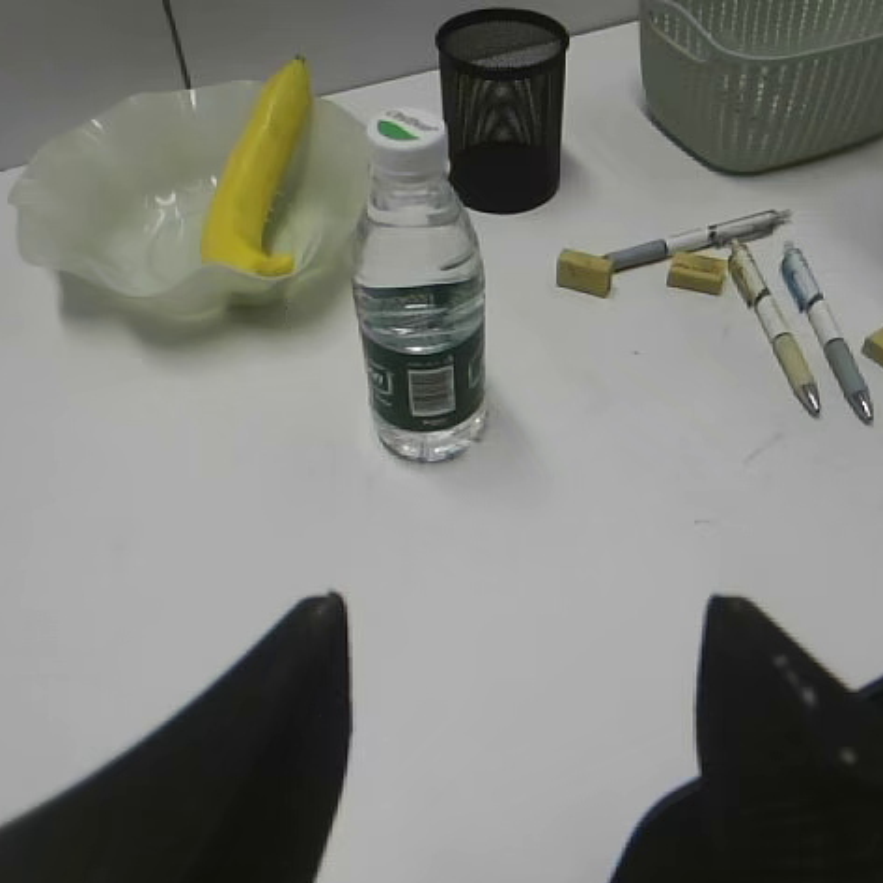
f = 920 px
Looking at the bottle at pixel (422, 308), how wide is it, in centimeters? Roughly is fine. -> Around 6 cm across.
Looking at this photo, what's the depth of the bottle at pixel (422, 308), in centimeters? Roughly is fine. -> The camera is 38 cm from the bottle at pixel (422, 308).
